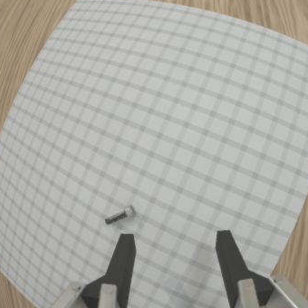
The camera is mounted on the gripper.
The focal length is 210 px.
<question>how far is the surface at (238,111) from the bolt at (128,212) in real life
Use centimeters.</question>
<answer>10.4 cm.</answer>
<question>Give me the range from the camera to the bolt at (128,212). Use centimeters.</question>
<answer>14.1 cm.</answer>
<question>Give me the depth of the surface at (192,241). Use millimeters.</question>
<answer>137 mm.</answer>
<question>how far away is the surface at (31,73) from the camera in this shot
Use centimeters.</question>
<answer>20.3 cm.</answer>
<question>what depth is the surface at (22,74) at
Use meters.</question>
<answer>0.212 m.</answer>
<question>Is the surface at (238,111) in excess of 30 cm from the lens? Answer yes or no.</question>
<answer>No.</answer>
